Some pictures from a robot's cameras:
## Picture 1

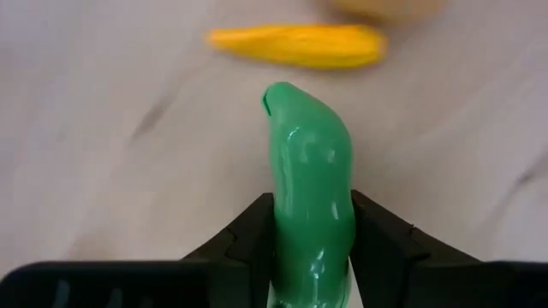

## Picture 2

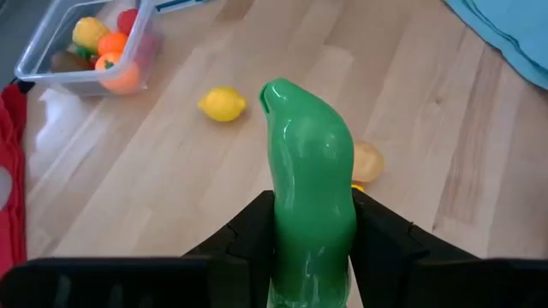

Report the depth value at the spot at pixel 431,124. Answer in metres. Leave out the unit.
0.309

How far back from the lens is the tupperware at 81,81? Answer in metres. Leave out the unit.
0.367

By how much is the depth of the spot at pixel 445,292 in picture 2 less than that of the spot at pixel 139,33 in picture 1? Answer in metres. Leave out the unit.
0.076

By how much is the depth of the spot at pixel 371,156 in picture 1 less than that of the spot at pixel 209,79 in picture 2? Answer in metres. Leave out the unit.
0.279

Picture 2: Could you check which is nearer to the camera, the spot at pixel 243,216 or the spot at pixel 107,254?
spot at pixel 243,216

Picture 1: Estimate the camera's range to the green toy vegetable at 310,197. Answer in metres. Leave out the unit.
0.077

